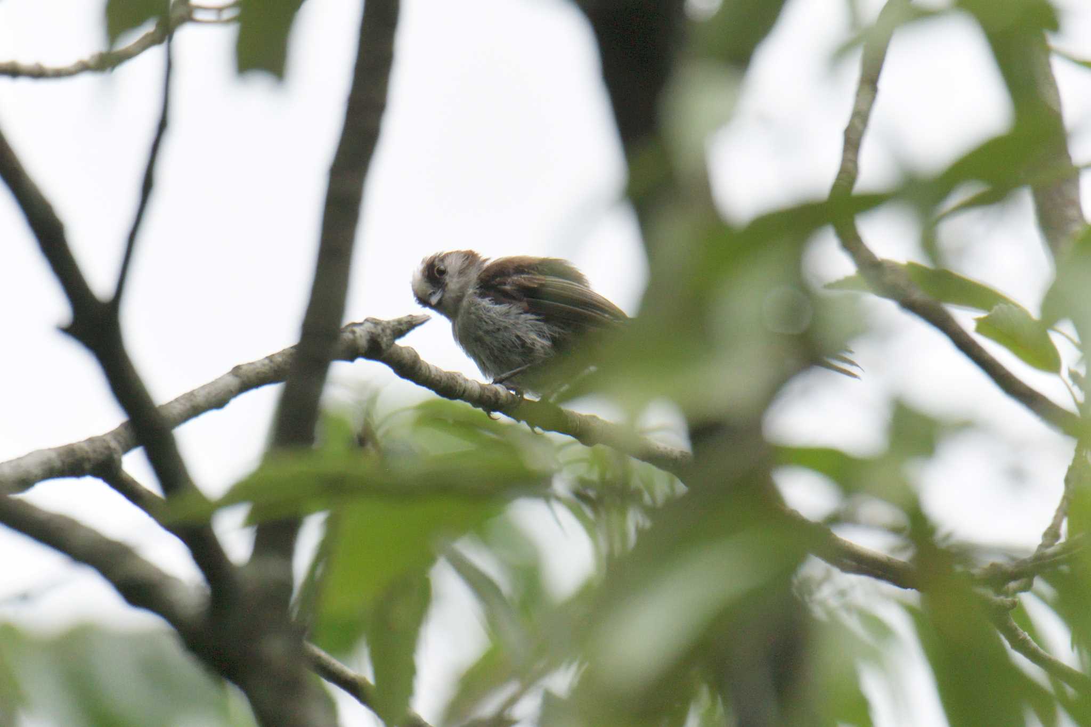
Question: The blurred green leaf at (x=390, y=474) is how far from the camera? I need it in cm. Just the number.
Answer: 48.3

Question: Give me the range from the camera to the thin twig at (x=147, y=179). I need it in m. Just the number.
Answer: 0.581

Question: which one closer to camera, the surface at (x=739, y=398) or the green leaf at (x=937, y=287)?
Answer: surface at (x=739, y=398)

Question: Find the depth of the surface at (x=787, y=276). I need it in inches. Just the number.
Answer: 18.8

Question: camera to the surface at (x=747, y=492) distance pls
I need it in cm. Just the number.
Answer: 48.2

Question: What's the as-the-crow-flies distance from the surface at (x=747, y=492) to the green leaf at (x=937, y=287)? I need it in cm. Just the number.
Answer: 15.6

